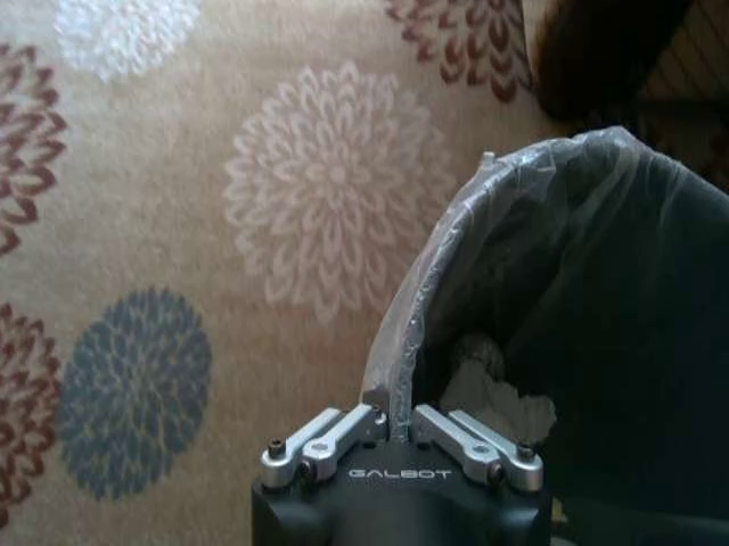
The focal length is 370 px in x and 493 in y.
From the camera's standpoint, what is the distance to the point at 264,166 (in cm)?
66.3

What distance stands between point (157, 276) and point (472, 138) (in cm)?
59.5

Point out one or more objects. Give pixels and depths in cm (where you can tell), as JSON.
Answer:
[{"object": "flowered carpet", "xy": [205, 228], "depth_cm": 64.5}, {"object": "crumpled white scrap", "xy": [490, 391]}, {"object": "translucent bag", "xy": [456, 261]}, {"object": "trash bin", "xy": [591, 341]}]

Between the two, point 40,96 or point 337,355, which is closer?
point 337,355

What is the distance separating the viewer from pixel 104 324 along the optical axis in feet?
1.974

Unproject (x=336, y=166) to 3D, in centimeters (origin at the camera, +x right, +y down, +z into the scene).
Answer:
(-6.1, -14.9, 66.3)

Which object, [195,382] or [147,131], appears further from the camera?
[147,131]

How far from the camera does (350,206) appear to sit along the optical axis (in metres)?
0.646

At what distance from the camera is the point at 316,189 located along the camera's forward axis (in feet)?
2.141

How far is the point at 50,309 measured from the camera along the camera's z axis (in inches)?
23.61

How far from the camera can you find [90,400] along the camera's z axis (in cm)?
56.8

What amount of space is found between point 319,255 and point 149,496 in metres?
0.372

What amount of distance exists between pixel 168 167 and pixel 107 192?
108 mm

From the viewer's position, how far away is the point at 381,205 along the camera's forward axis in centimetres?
64.5

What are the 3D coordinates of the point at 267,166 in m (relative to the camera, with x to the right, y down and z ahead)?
(-0.186, -0.149, 0.663)

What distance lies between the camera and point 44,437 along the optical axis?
1.801ft

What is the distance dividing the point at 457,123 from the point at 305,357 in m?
0.429
